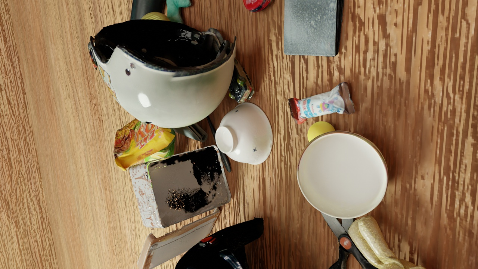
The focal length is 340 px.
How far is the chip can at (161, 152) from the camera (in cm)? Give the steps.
Opposite edges: (166, 128), (147, 162)
Real size parallel to the image plane ≈ 9.2 cm
Size in pixels = √((166 - 147)² + (162 - 128)²) = 39 px
Distance = focal length × real size / size in pixels = 340 × 9.2 / 39 = 80.2 cm
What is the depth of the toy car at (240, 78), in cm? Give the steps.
Opposite edges: (238, 60), (230, 97)
Real size parallel to the image plane ≈ 6.8 cm
Size in pixels = √((238 - 230)² + (97 - 60)²) = 38 px
Distance = focal length × real size / size in pixels = 340 × 6.8 / 38 = 60.8 cm
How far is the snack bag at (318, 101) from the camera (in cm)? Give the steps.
Opposite edges: (290, 113), (350, 96)
Real size parallel to the image plane ≈ 9.0 cm
Size in pixels = √((350 - 290)² + (113 - 96)²) = 62 px
Distance = focal length × real size / size in pixels = 340 × 9.0 / 62 = 49.4 cm
